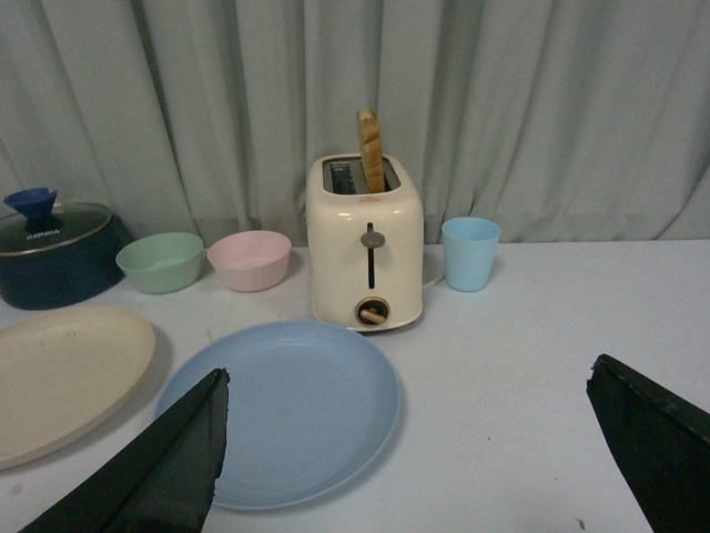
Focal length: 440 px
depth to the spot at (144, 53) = 21.9 inches.
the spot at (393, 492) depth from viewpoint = 14.0 inches.
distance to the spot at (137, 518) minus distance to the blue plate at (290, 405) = -14.4 inches.
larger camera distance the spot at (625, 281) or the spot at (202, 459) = The spot at (625, 281).
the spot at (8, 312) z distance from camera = 23.4 inches.
